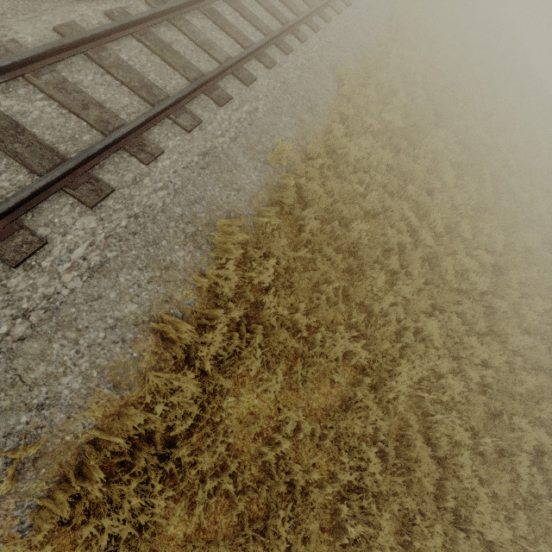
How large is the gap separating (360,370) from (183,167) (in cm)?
484

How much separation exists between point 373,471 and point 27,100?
7.20 metres

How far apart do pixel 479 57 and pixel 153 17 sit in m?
21.4

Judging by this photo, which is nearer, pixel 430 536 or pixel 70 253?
pixel 70 253

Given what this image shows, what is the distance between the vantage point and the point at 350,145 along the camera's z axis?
22.9 feet

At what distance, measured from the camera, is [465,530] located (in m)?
4.88

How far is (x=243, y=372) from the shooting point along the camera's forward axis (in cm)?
437

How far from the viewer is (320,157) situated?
6.70 m

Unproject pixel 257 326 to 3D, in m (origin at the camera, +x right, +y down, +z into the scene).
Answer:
(-0.30, 0.81, 4.41)

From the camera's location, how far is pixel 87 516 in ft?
9.91

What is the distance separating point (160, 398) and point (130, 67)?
5.29 metres

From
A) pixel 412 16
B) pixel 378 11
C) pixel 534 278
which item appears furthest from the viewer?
pixel 412 16

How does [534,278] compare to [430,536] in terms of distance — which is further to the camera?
[534,278]

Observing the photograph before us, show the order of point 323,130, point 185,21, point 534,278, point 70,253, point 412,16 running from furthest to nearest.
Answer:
point 412,16, point 534,278, point 323,130, point 185,21, point 70,253

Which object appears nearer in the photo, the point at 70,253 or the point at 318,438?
the point at 70,253

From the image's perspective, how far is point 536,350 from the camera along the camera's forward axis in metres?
7.70

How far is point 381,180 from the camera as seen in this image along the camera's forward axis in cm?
761

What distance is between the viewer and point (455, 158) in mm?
9984

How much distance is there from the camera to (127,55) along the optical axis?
4820 millimetres

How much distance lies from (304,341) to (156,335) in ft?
8.38

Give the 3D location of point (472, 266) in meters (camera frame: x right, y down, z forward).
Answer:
(5.27, -0.27, 7.41)

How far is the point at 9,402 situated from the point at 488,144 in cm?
1626

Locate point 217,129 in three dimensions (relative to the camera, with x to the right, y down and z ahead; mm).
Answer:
(-1080, -2713, 5121)
